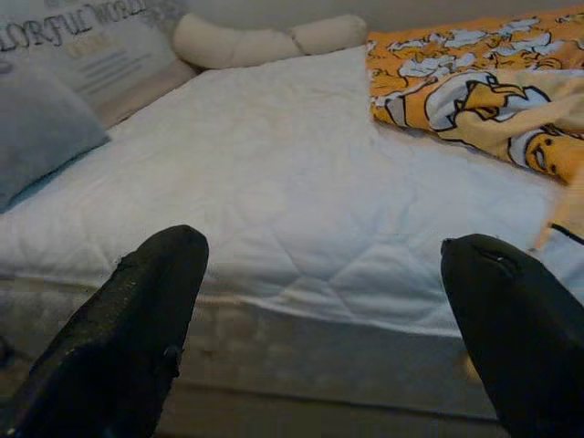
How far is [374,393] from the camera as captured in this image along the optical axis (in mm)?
574

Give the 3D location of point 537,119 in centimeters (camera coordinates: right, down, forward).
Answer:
(32.6, -13.5, 49.8)

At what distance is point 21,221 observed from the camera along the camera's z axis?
684 millimetres

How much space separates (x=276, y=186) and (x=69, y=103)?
59.6cm

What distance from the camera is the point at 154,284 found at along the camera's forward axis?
7.1 centimetres

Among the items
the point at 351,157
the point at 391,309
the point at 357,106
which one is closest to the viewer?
the point at 391,309

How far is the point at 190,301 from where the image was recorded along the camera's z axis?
0.290ft

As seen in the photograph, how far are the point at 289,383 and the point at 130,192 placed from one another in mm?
436

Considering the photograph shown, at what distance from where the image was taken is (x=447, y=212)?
0.480 metres

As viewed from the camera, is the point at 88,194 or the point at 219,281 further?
the point at 88,194

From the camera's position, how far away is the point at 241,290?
0.530m

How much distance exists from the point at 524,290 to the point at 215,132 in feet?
2.819

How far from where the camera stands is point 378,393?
1.876 feet

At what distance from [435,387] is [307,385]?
7.75 inches

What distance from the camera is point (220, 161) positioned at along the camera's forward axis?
728 millimetres

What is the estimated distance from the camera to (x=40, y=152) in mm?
782

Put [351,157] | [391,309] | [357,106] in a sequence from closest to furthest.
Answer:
1. [391,309]
2. [351,157]
3. [357,106]

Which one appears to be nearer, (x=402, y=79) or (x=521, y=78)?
(x=521, y=78)

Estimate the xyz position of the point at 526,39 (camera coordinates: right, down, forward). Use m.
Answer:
(0.611, -0.475, 0.978)

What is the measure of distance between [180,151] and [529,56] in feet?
2.700

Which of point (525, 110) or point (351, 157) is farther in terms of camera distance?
point (351, 157)

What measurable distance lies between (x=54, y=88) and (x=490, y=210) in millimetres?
930

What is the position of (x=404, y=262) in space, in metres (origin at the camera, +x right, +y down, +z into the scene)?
(0.136, 0.051, 0.463)
